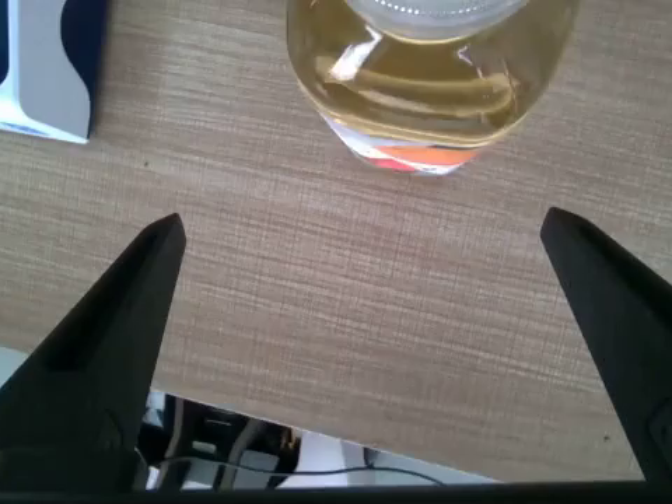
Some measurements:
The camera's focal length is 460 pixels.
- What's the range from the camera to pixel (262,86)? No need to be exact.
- approximately 10 in
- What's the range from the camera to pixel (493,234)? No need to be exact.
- approximately 9 in
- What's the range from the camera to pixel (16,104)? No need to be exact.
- approximately 8 in
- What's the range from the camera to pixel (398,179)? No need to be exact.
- approximately 9 in
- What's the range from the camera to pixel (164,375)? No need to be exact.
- approximately 10 in
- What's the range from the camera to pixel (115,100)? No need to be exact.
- approximately 10 in
